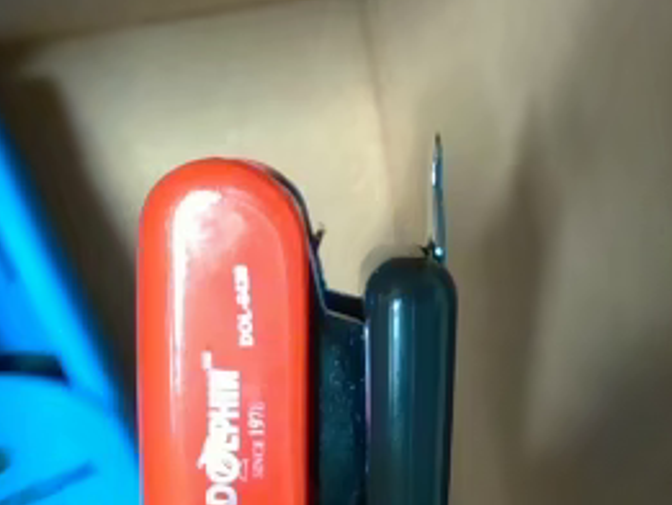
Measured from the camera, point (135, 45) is 157 mm away.
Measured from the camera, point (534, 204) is 119 mm away.
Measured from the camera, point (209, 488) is 73 mm away.
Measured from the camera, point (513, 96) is 118 mm away.
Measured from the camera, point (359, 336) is 80 mm away.
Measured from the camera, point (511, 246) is 127 mm away.
